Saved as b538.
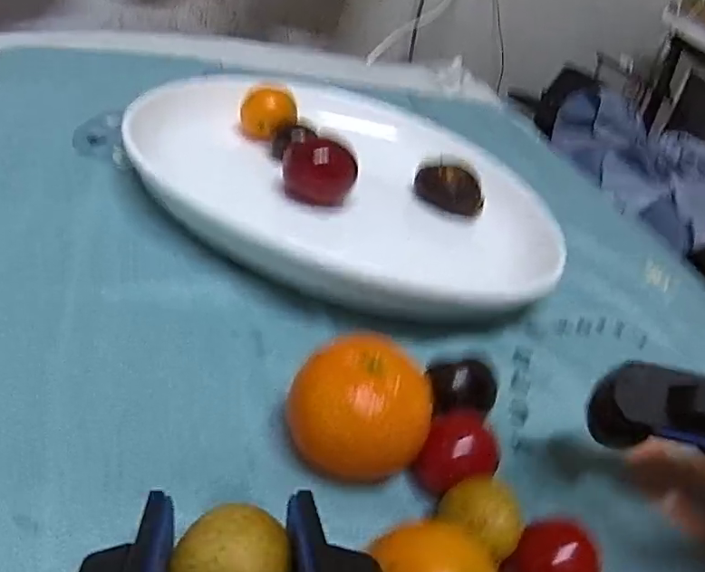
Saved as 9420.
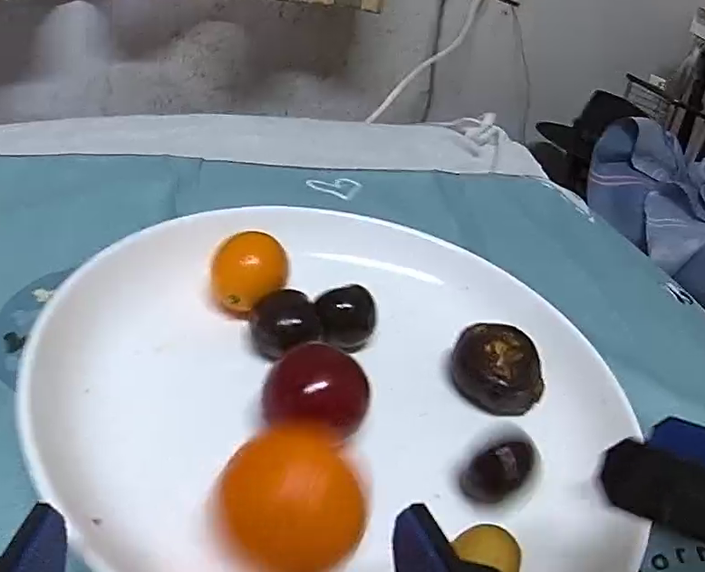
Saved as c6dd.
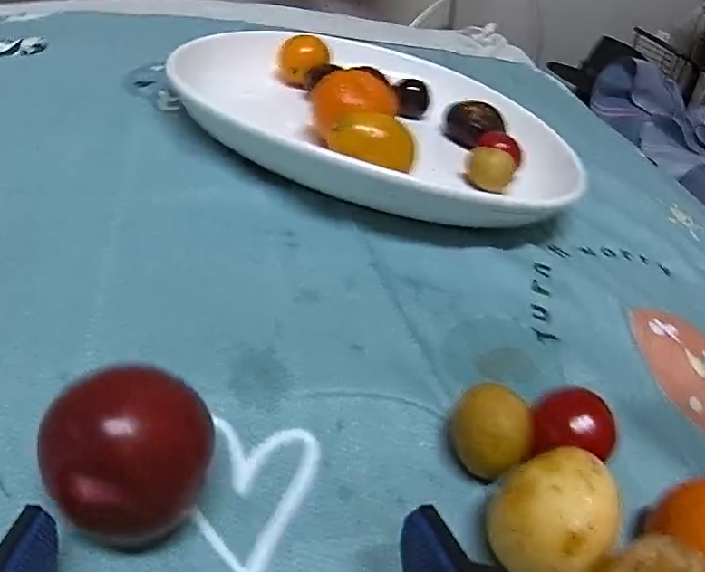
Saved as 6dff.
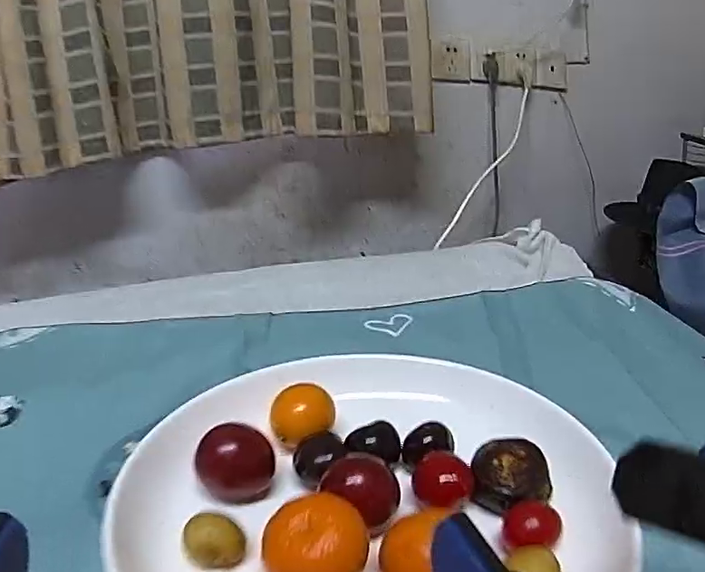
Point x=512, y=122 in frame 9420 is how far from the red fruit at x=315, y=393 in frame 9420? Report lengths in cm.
120.1
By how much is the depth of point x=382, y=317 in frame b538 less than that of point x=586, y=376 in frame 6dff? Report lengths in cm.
13.6
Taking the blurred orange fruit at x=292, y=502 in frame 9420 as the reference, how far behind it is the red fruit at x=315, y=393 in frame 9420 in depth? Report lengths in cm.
4.2
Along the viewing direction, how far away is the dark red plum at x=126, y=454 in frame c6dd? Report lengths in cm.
10.2
